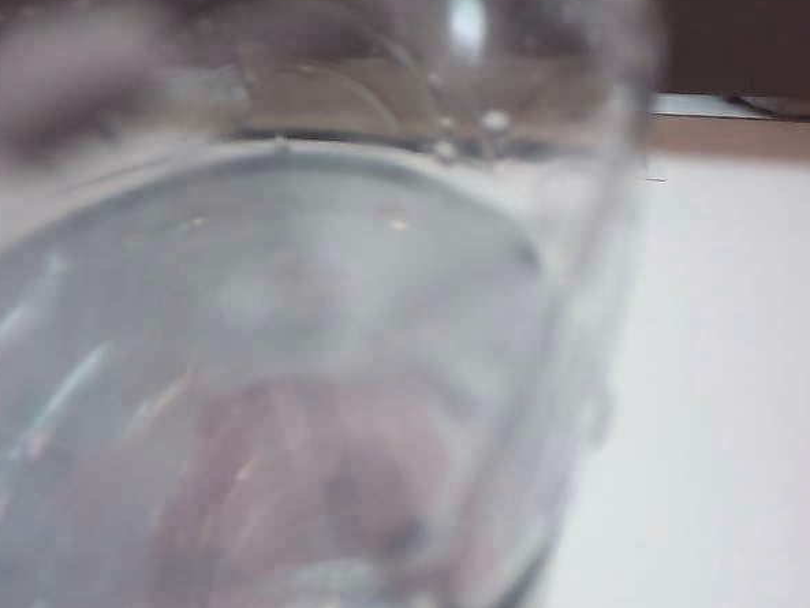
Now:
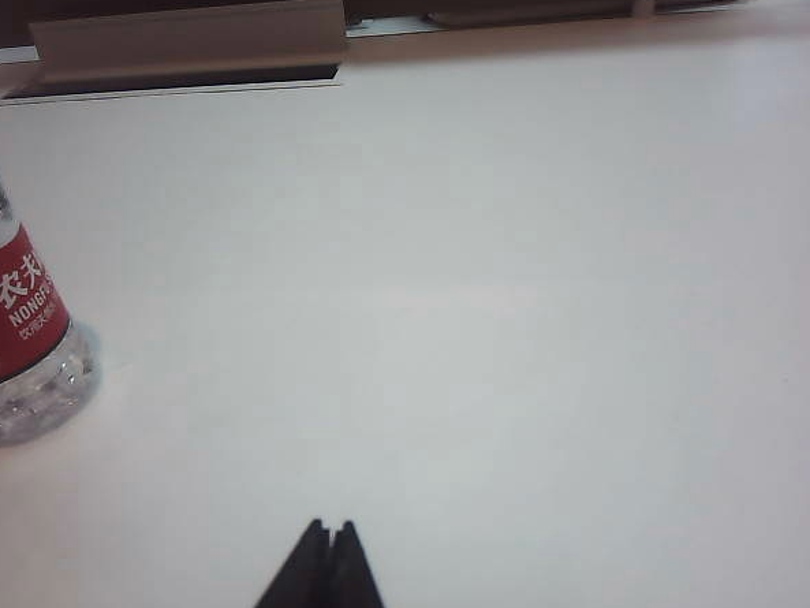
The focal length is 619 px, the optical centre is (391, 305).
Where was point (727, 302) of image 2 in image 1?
out of view
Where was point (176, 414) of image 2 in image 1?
out of view
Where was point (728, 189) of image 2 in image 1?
out of view
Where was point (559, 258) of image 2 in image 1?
out of view
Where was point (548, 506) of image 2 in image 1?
out of view
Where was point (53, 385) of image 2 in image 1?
out of view
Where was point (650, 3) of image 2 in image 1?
out of view
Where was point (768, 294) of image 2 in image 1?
out of view
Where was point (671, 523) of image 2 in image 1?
out of view
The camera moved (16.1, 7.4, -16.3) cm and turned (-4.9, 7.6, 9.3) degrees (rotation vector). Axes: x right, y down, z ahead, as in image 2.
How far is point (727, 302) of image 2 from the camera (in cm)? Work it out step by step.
Same point in image 1: out of view, so can't triangulate
Depth ≈ 29.4 cm
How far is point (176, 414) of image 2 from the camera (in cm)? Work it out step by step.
Same point in image 1: out of view, so can't triangulate
Depth ≈ 27.3 cm
